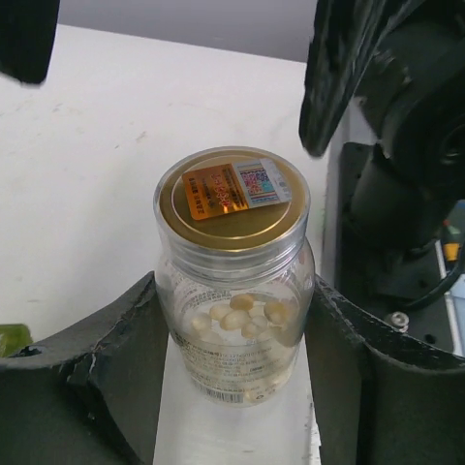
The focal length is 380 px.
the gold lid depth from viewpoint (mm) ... 93
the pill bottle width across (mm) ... 50
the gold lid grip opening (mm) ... 40
